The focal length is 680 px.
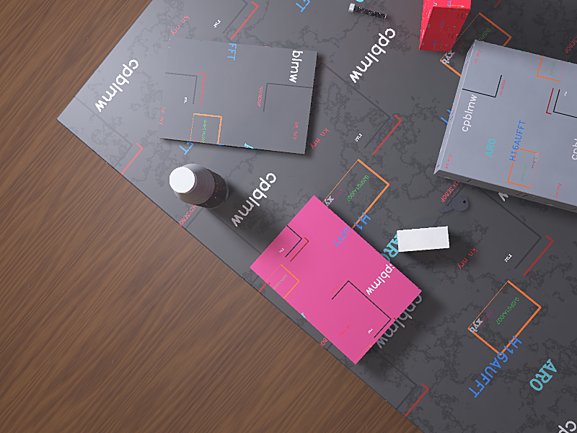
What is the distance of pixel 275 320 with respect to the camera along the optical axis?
172.5 centimetres

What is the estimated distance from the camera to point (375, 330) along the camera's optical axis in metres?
0.88

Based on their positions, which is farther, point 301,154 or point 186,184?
point 301,154

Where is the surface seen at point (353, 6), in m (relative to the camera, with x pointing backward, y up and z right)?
(-0.921, 0.286, 0.089)

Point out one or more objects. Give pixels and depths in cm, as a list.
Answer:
- bottle [199,186]: 80.7 cm
- key [456,204]: 90.5 cm
- book [335,279]: 88.6 cm
- bolt [365,11]: 92.3 cm

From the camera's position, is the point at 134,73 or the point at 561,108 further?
the point at 134,73

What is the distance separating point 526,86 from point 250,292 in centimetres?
103.7

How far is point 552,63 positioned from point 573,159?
12.3 cm

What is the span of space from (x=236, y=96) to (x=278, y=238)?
0.21 metres

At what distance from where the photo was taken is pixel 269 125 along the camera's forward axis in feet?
3.04

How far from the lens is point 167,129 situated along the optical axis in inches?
37.01

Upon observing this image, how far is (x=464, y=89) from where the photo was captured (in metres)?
0.85

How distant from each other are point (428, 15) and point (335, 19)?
16.1 centimetres

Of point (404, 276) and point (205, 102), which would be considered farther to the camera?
point (205, 102)

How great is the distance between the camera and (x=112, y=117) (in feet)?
3.15

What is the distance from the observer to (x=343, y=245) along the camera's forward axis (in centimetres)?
88.7

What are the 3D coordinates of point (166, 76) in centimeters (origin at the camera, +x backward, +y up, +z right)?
(-94.3, 19.5, -17.1)

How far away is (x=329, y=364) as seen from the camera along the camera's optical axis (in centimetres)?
170.6
